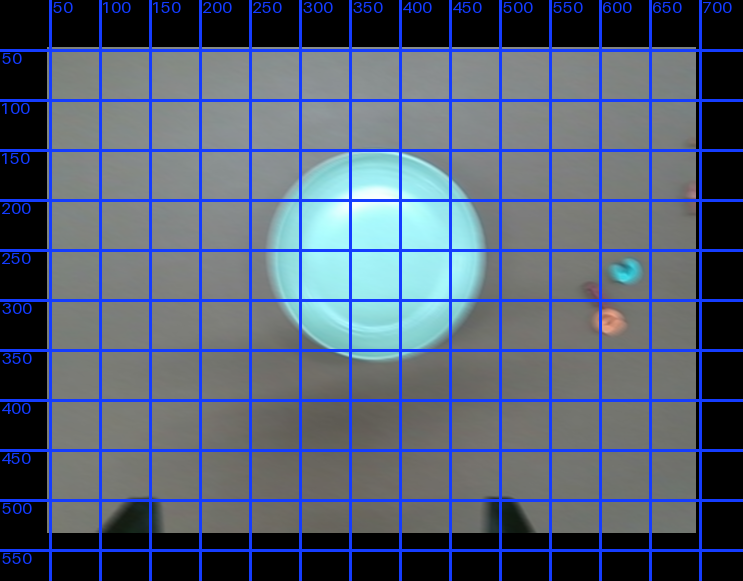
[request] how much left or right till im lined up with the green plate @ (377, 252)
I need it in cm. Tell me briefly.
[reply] Roughly 2.7 centimetres to the right for the green plate @ (377, 252).
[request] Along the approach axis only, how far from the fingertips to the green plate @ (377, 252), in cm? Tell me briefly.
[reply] About 37.8 centimetres along the axis.
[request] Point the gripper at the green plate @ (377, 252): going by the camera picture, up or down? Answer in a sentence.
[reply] Shift up.
